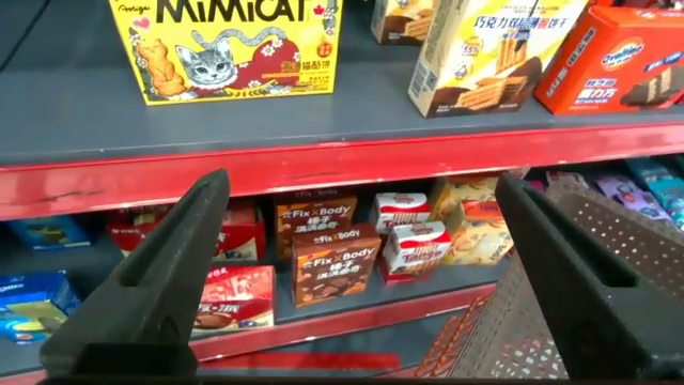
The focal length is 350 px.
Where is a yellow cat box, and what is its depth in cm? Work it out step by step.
Position in the image: (230, 44)
Endpoints: (126, 52), (338, 52)
Size in pixels = 338 − 126 = 212 px
Physical size ≈ 18.5 cm
Distance = focal length × physical size ÷ size in pixels = 350 × 18.5 ÷ 212 = 30.5 cm
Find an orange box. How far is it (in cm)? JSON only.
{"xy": [625, 54], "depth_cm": 36.5}
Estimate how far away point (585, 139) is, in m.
0.418
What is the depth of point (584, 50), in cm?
36.5
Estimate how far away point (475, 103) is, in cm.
37.8
